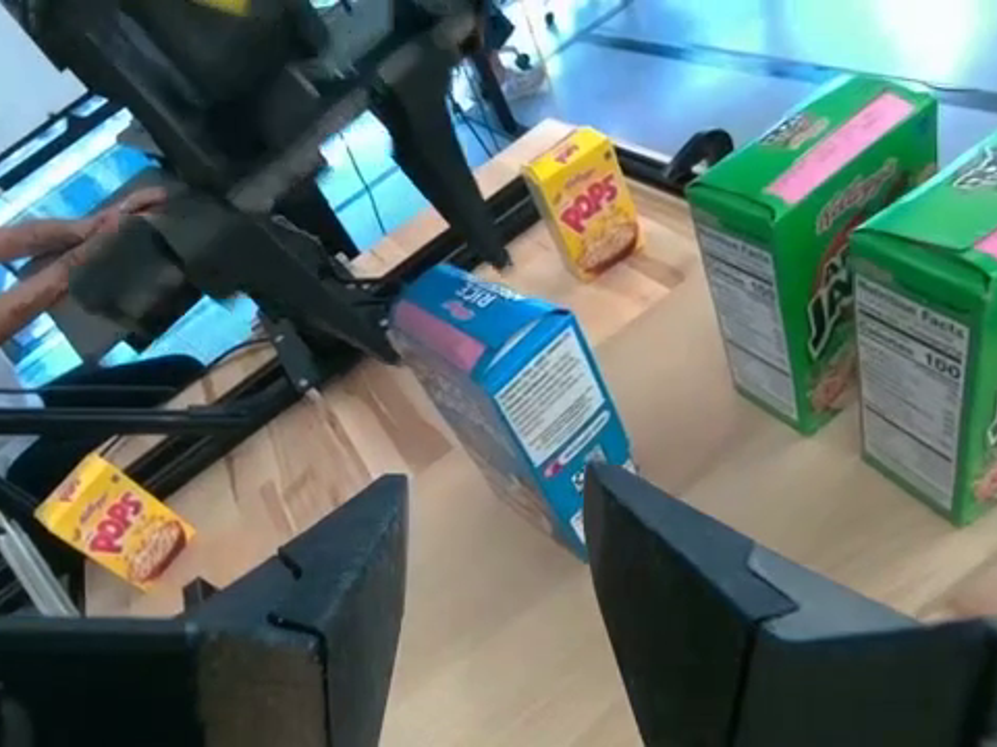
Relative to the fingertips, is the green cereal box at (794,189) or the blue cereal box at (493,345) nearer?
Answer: The blue cereal box.
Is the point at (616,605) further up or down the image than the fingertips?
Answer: Down.
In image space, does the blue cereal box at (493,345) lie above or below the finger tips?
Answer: Above.
